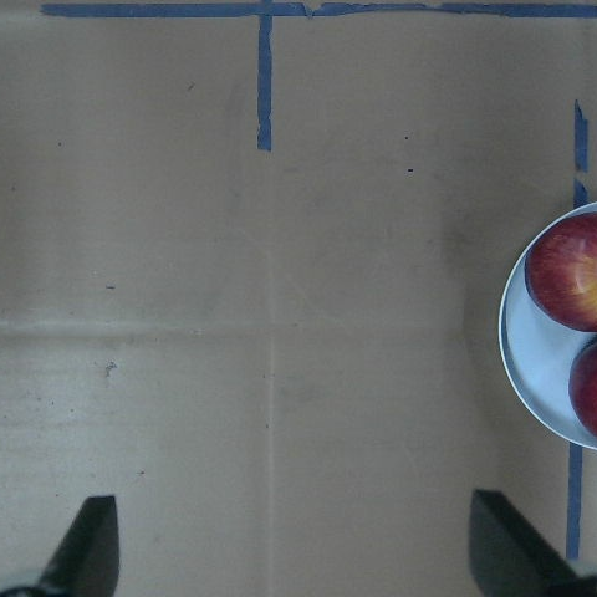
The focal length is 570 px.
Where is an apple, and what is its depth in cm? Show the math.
Location: (583, 266)
Opposite edges: (583, 214), (583, 330)
Apparent size = 330 - 214 = 116 px
True size ≈ 7.5 cm
Distance from the camera = focal length · true size / apparent size = 570 · 7.5 / 116 = 36.9 cm
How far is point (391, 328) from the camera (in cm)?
42.7
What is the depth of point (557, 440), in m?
0.43
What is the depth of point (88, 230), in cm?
42.3
